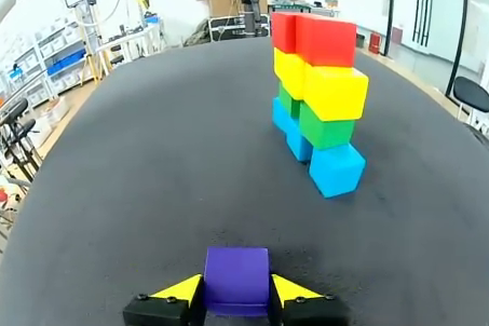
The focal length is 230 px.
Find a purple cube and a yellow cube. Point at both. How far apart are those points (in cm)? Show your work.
Purple cube: at (235, 272), depth: about 9.6 cm
Yellow cube: at (335, 89), depth: about 11.2 cm
Offset across the image: about 10.9 cm
Depth offset = 11.2 - 9.6 = 1.6 cm
Total distance = sqrt(offset across the image^2 + depth offset^2) = sqrt(10.9^2 + 1.6^2) = 11.0 cm
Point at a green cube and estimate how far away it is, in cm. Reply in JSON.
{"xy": [325, 135], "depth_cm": 14.3}
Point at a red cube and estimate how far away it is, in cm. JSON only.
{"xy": [325, 40], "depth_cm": 10.2}
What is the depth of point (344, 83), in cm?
10.9
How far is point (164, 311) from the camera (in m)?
0.067
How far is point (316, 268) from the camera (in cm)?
12.9
